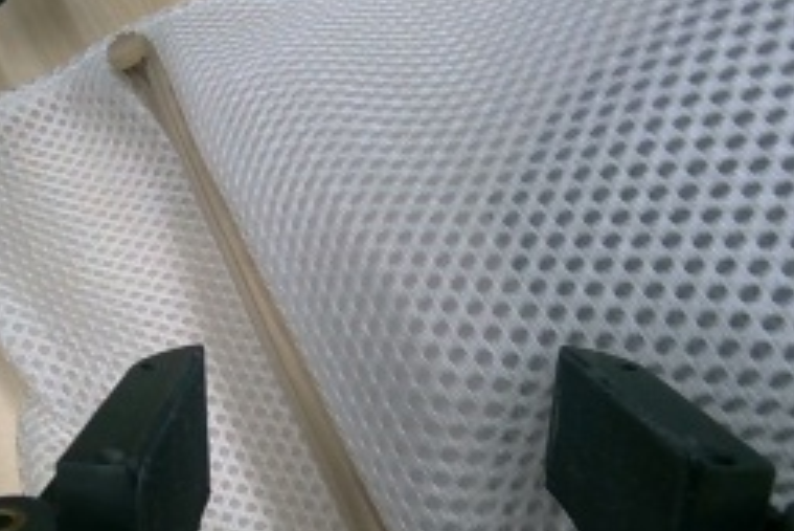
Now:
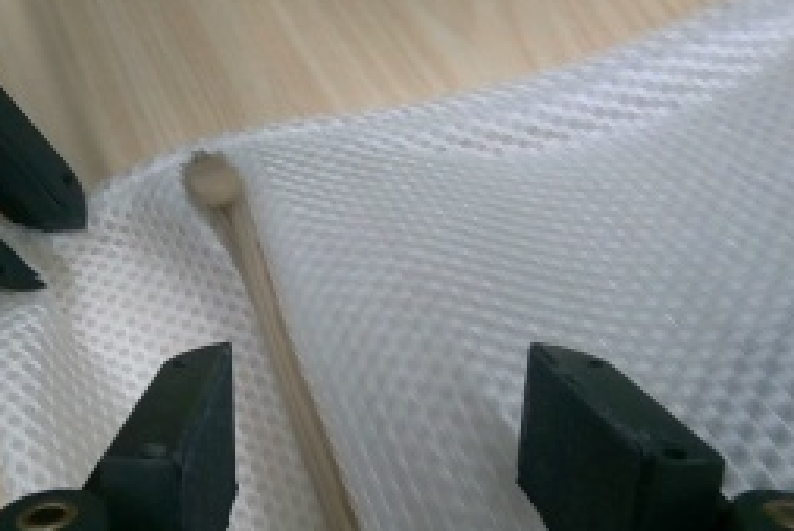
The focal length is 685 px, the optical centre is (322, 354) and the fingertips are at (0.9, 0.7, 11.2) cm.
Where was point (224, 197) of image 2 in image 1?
[133, 58]
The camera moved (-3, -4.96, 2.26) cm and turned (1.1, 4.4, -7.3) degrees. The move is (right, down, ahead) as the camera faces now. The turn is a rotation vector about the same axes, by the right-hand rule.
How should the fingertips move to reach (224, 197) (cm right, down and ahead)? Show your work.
Match in image 1: (133, 58)
Lens distortion: small
Corrected for the turn = (133, 58) rotated by (-1.1, -4.4, 7.3) degrees = (116, 42)
Shift in y = 42 − 197 = -155 px
Pixels from centre = 42 − 354 = -312 px
Depth = (focal length × move down − pixels from centre × move ahead) ÷ shift = (685 × (-4.96) − (-312) × 2.26) ÷ (-155) = (-3397.6 − (-705.12)) ÷ (-155) = -2692.48 ÷ (-155) = 17.4 cm
Right of the camera = (x − centre x) × depth ÷ focal length = (224 − 322) × 17.4 ÷ 685 = -2.5 cm
Down from the camera = (y − centre y) × depth ÷ focal length = (197 − 354) × 17.4 ÷ 685 = -4.0 cm
From the fingertips = (right, down, depth) − fingertips = (-2.5, -4.0, 17.4) − (0.9, 0.7, 11.2) = (-3.4, -4.7, 6.2) cm
If I closed now, would that point be between the fingertips? no
